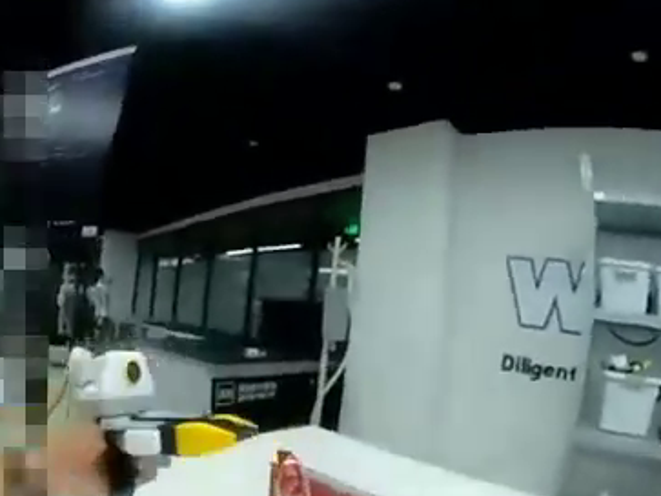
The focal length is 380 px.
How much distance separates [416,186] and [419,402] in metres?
1.44

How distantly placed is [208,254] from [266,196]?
1.21 meters

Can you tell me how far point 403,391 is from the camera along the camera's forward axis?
235.2 centimetres

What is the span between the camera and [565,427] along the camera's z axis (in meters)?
1.78

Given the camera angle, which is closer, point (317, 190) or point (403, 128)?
point (403, 128)

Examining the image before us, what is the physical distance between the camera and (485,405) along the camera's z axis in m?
2.13

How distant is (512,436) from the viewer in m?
1.97

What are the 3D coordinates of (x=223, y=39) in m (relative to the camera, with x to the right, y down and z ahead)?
(-0.572, -1.247, 1.934)

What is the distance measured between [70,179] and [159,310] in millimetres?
5311

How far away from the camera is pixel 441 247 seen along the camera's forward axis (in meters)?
2.40

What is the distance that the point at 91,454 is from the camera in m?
0.26

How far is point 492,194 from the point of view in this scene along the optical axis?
2404 mm

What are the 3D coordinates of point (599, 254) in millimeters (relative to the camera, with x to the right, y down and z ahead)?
(1581, -68, 1872)

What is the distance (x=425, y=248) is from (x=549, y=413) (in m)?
1.30

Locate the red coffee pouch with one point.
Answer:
(288,482)

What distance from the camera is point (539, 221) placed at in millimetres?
2187

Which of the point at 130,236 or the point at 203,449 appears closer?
the point at 203,449

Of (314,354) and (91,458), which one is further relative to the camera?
(314,354)
